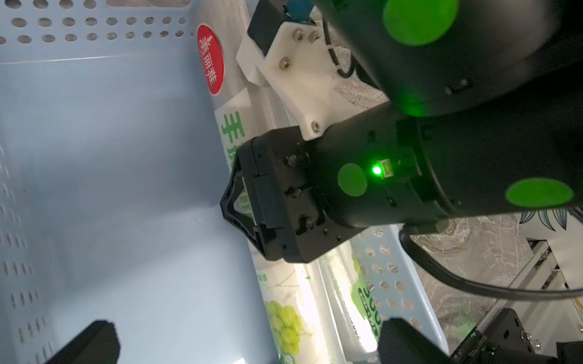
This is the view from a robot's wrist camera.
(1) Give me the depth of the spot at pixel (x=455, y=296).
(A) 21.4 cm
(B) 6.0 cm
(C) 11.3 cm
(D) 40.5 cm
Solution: D
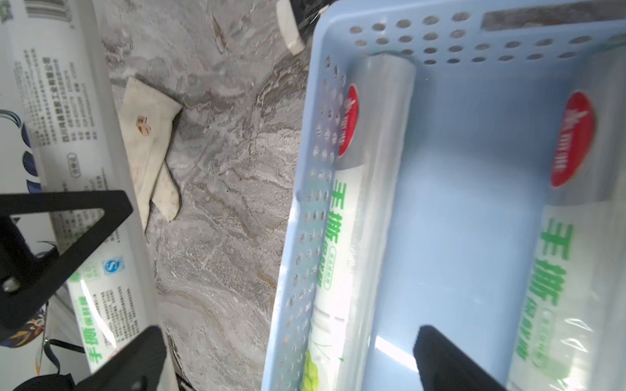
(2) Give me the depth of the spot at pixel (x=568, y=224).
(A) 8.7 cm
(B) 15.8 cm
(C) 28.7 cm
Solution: B
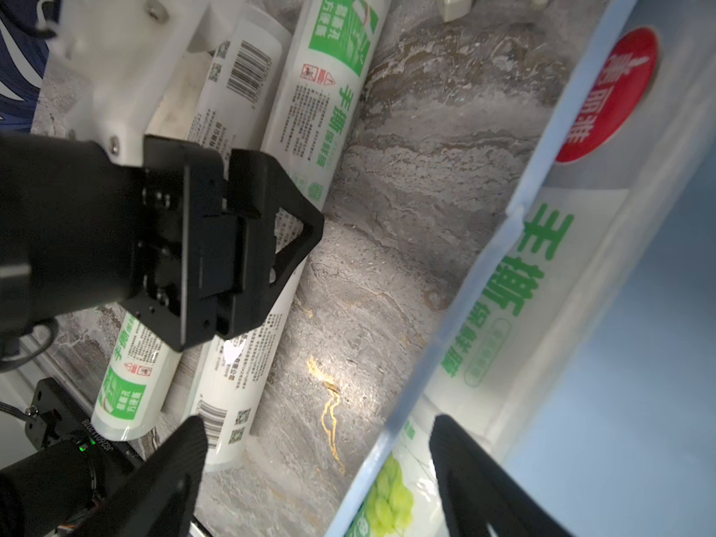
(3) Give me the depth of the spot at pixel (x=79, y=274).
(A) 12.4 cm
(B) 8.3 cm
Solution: B
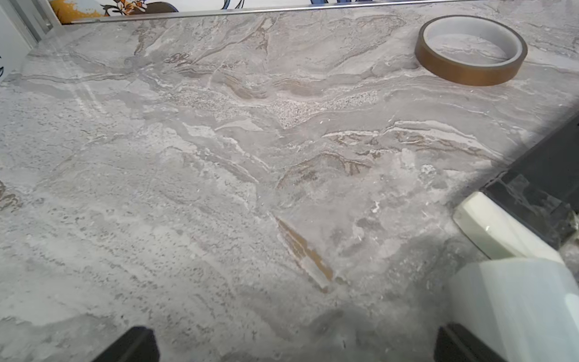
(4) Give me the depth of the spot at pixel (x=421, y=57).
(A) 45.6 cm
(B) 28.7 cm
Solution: B
